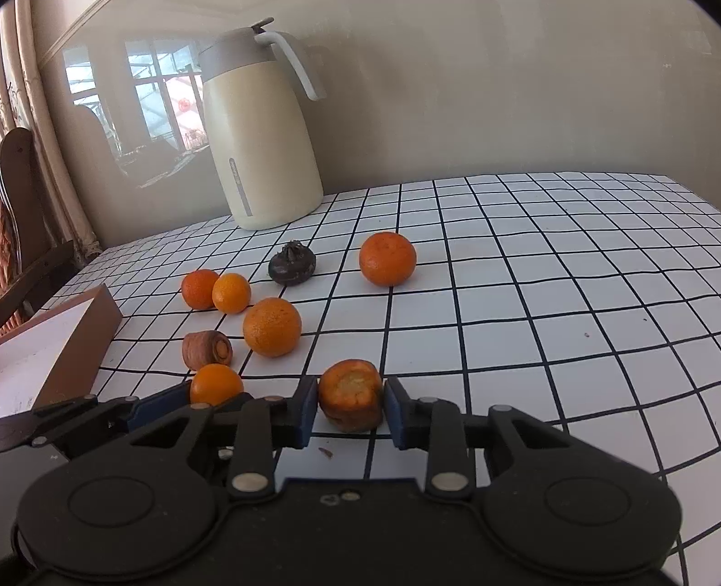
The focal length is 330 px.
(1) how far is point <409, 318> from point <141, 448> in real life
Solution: 19.0 cm
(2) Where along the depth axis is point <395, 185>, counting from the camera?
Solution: 48.4 cm
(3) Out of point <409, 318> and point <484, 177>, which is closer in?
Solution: Point <409, 318>
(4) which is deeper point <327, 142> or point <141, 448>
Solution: Point <327, 142>
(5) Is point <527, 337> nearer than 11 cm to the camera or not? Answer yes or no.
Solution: No
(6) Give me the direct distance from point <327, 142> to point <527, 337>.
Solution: 42.6 cm
